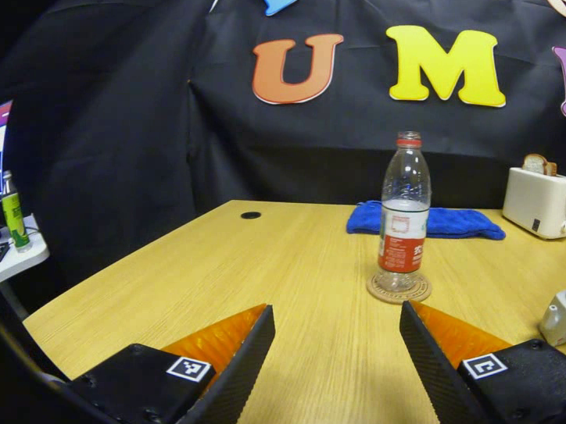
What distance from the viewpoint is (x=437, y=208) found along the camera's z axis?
553 millimetres

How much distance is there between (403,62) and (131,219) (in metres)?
0.959

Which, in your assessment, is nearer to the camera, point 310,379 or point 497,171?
point 310,379

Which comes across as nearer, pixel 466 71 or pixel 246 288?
pixel 246 288

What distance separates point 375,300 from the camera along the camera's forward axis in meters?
0.278

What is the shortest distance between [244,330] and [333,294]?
0.686 feet

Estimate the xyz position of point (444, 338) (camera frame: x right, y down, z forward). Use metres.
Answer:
(0.071, 0.070, 0.085)

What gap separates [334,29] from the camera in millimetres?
577

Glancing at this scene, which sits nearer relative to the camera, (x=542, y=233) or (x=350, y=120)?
(x=542, y=233)

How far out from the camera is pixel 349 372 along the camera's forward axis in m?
0.173

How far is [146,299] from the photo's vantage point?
29.6 centimetres

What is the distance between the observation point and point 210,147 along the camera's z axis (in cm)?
83.1

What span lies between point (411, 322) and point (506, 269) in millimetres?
319

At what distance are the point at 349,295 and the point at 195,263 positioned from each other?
26.1 centimetres

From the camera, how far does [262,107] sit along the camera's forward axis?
72.1cm

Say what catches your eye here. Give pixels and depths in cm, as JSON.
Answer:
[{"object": "white toaster", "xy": [540, 201], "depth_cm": 31.5}, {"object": "folded blue towel", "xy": [460, 224], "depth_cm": 42.8}, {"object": "round coaster", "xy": [398, 290], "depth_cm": 27.7}, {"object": "desk", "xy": [280, 271], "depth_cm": 37.2}]

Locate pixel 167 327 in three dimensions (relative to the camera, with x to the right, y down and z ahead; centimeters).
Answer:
(-14.4, 15.0, 24.3)

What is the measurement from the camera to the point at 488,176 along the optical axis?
0.510m
